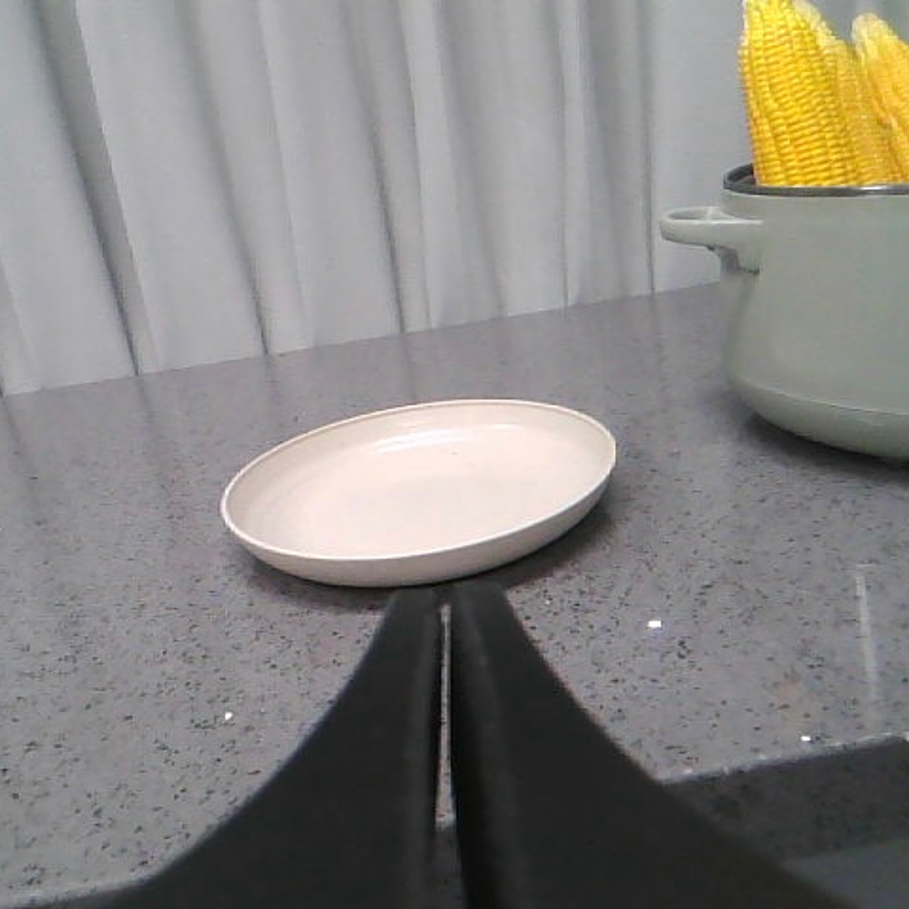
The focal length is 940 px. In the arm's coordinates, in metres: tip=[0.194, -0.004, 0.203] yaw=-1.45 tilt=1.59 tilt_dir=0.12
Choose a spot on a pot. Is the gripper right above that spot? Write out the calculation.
Pot: at (902, 317)
Spot straight below the gripper: below the picture
Error right in the picture ≈ 0.199 m
Error up in the picture ≈ 0.291 m
Picture right, in the arm's axes = (cos(yaw), sin(yaw)) = (cos(-1.45), sin(-1.45)) = (0.121, -0.993)
Picture up, in the arm's axes = (-sin(yaw), cos(yaw)) = (0.993, 0.121)
Move = error right · picture right + error up · picture up = 0.199 · (0.121, -0.993) + 0.291 · (0.993, 0.121) = (0.313, -0.162) m
New position = tip + move = (0.194, -0.004) + (0.313, -0.162) = (0.507, -0.166) m
Distance to move = √(0.313² + (-0.162)²) = 0.352 m
Lined up (within 0.02 m)? 0.352 ≥ 0.02, so no
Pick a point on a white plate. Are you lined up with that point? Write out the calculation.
White plate: at (421, 493)
Spot straight below the gripper: below the picture
Error right in the picture ≈ -0.023 m
Error up in the picture ≈ 0.348 m
Picture right, in the arm's axes = (cos(yaw), sin(yaw)) = (cos(-1.45), sin(-1.45)) = (0.121, -0.993)
Picture up, in the arm's axes = (-sin(yaw), cos(yaw)) = (0.993, 0.121)
Move = error right · picture right + error up · picture up = -0.023 · (0.121, -0.993) + 0.348 · (0.993, 0.121) = (0.343, 0.065) m
New position = tip + move = (0.194, -0.004) + (0.343, 0.065) = (0.537, 0.061) m
Distance to move = √(0.343² + 0.065²) = 0.349 m
Lined up (within 0.02 m)? 0.349 ≥ 0.02, so no
